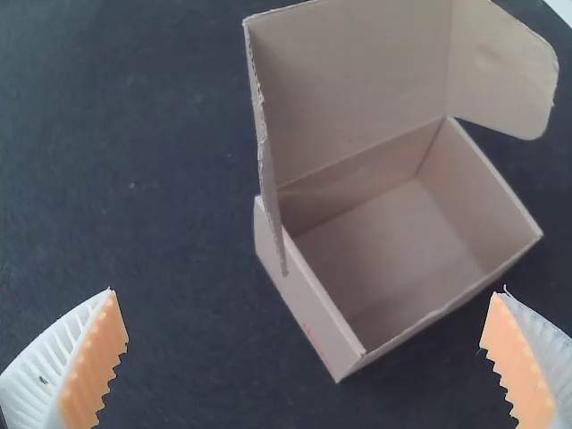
(1) If I'm looking through this camera, how far away is the point at (546, 294)? Use metres.
Solution: 0.415 meters
(2) how far away is the point at (318, 133) from the camera in this shot
Use metres.
Solution: 0.319 meters
(3) Which one is deeper in the image, the point at (78, 37) or the point at (217, 377)?
Solution: The point at (78, 37)
(4) Camera distance of the point at (117, 286)? Use metres.
Solution: 0.376 meters
